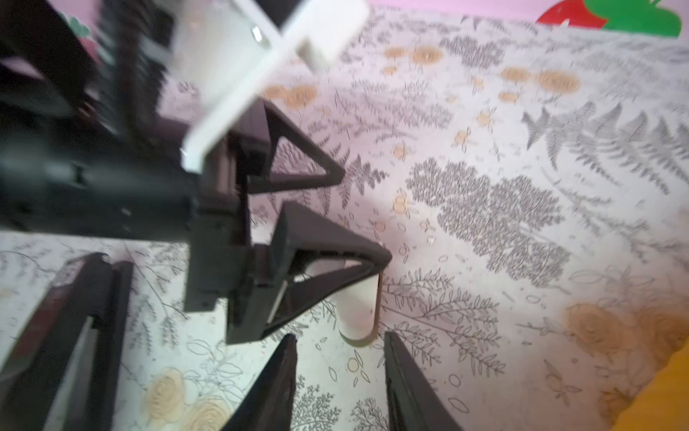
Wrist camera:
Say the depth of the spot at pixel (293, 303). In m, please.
0.120 metres
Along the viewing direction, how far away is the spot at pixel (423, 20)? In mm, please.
364 millimetres
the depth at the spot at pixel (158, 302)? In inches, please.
7.8 inches
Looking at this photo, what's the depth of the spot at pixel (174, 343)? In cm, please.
18.1 centimetres
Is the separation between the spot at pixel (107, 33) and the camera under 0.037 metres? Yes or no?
No
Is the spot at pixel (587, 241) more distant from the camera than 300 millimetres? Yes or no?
No
